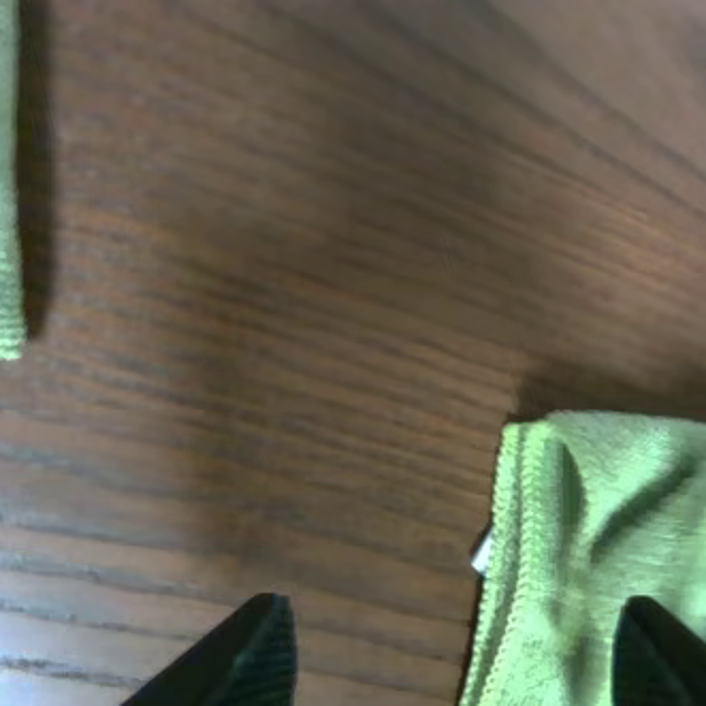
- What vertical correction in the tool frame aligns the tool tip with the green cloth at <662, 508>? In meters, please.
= down by 0.038
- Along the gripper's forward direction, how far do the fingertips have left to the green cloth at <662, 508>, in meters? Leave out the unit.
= 0.081
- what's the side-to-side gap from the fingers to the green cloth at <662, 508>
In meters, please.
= right by 0.058
